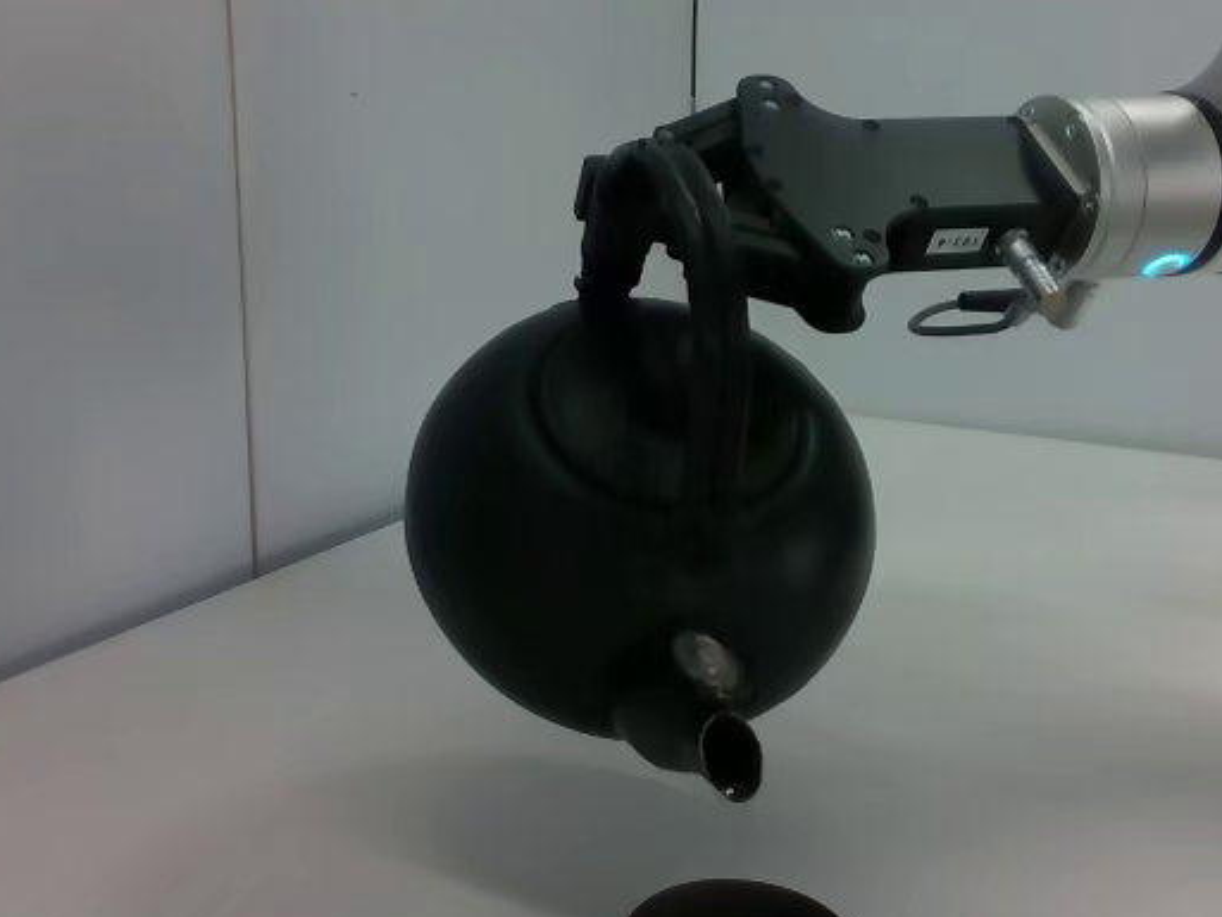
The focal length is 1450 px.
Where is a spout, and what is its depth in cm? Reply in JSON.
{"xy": [677, 730], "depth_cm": 31.9}
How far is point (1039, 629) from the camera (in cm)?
57.4
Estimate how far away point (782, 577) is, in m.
0.343
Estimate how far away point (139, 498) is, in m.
0.601
